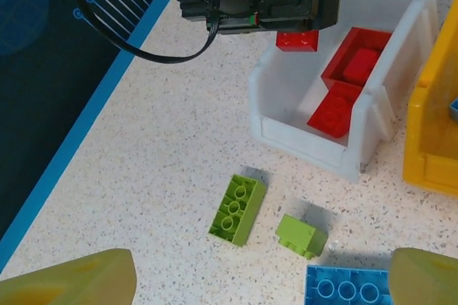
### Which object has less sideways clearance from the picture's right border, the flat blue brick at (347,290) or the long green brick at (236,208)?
the flat blue brick

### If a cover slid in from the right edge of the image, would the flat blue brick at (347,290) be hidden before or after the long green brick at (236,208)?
before

